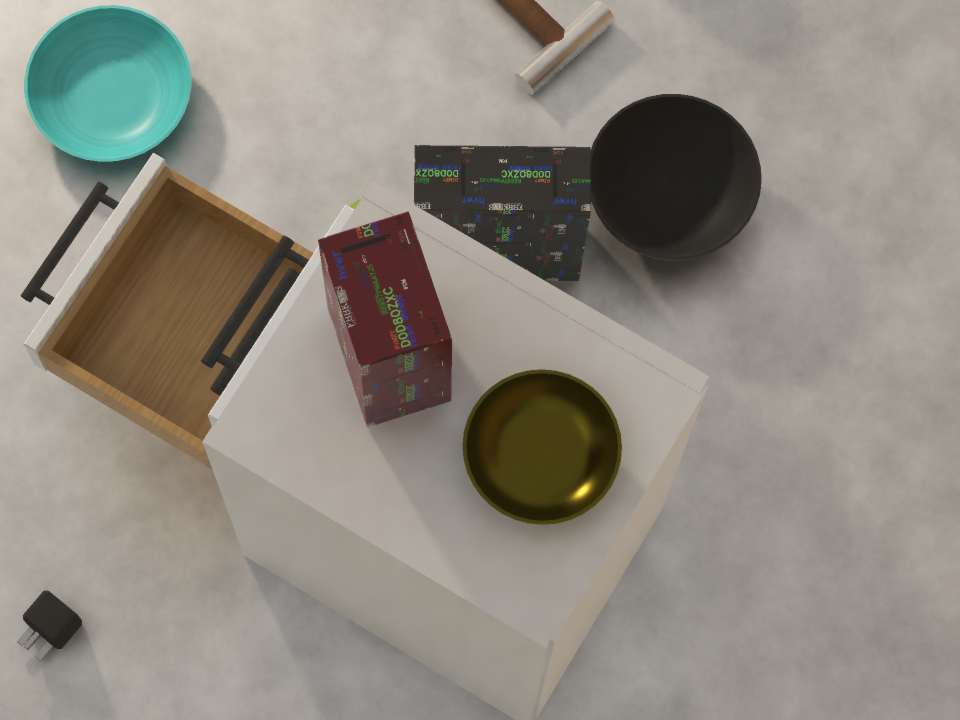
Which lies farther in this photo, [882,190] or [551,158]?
[882,190]

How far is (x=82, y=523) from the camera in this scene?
8.140ft

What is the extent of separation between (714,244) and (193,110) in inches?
20.46

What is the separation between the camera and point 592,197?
8.221 feet

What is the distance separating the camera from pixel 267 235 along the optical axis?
230.1 cm

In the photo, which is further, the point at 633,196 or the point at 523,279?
the point at 633,196

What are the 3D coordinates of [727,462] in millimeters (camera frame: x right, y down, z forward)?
(231, 96, 2505)

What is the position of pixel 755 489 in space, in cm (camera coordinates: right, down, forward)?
(25.7, 12.1, 249.9)

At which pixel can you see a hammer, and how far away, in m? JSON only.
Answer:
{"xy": [555, 39], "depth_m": 2.589}

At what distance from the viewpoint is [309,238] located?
8.391 feet

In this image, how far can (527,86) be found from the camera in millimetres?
2585

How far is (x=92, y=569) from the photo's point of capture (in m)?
2.470

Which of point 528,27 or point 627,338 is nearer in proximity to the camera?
point 627,338

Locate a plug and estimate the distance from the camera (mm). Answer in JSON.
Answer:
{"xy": [49, 623], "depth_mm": 2414}

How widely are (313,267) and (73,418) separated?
493 millimetres

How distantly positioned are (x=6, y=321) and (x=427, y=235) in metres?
0.602

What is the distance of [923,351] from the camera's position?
2.536 meters

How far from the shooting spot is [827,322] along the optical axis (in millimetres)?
2543

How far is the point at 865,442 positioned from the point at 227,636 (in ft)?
2.038
